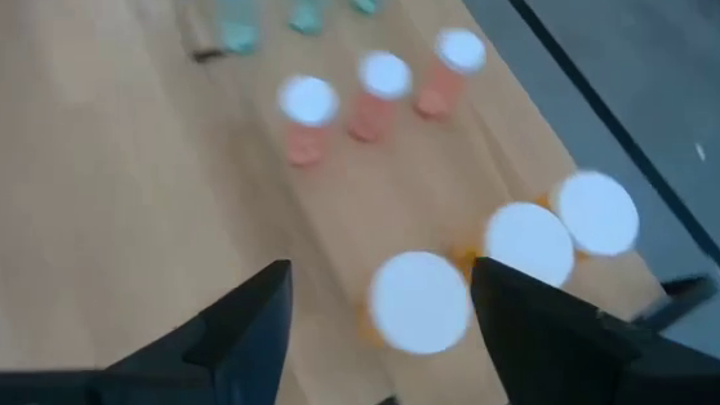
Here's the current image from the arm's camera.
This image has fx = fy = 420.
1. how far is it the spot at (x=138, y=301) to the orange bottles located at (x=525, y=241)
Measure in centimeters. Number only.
31.6
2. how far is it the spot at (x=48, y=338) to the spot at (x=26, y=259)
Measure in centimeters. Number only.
7.2
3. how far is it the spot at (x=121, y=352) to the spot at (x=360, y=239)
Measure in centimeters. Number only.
23.7
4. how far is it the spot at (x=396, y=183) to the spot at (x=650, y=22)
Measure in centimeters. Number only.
214.5
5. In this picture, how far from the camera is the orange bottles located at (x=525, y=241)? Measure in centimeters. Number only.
20.6
